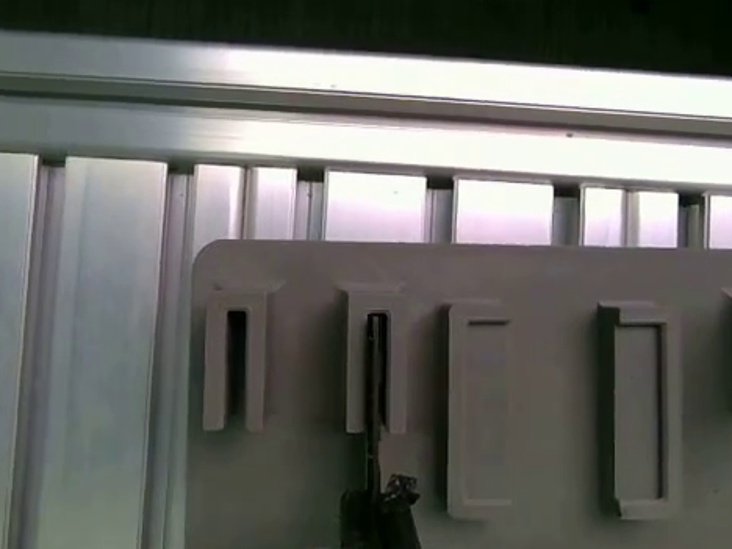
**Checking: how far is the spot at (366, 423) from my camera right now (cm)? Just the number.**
17.0

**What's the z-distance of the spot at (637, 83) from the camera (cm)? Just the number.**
19.5

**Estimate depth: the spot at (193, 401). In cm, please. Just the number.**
17.9

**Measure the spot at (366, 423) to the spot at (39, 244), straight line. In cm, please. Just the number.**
11.0

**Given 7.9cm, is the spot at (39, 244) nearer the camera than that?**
no

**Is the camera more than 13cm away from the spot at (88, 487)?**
yes

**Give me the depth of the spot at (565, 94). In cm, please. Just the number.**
19.2

